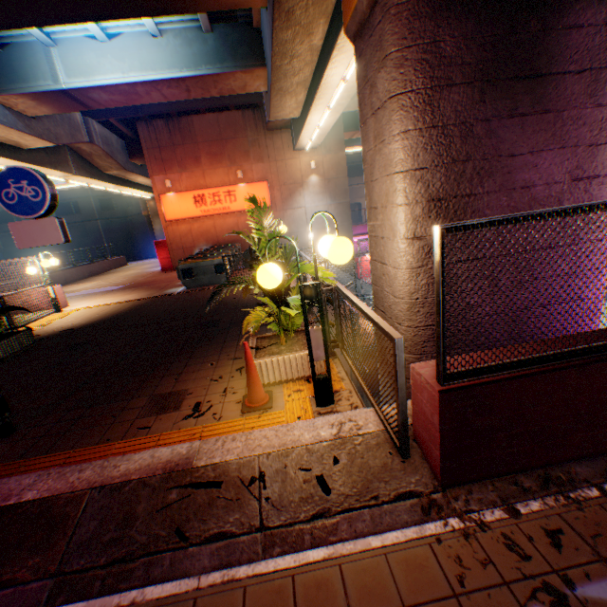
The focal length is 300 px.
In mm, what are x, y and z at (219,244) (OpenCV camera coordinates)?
(-5531, -3906, 20000)

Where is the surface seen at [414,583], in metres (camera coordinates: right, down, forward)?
(0.75, 1.88, 2.04)

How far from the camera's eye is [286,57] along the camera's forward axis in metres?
8.98

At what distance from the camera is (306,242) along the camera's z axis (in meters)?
20.6

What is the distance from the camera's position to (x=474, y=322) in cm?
412

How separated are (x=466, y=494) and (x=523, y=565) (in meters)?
0.54

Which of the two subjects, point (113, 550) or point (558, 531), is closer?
point (558, 531)

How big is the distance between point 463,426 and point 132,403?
4.31 meters

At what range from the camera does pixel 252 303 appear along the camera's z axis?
354 inches

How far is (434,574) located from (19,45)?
55.6 feet

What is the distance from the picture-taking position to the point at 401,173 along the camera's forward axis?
3.59 m

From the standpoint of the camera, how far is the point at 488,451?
101 inches

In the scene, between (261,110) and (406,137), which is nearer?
(406,137)

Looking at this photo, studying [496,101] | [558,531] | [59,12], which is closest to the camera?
[558,531]

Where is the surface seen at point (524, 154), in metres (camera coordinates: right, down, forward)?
(2.62, -1.78, 3.61)

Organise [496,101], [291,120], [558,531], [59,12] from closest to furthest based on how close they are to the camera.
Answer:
1. [558,531]
2. [496,101]
3. [59,12]
4. [291,120]

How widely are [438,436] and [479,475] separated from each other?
605 mm

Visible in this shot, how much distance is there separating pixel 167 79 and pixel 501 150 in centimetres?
1214

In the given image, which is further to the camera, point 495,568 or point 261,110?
point 261,110

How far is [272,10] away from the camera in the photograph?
6961 millimetres

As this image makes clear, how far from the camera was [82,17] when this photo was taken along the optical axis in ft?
24.5

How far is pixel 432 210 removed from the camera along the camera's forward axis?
366 cm

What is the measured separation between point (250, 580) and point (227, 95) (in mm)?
15654
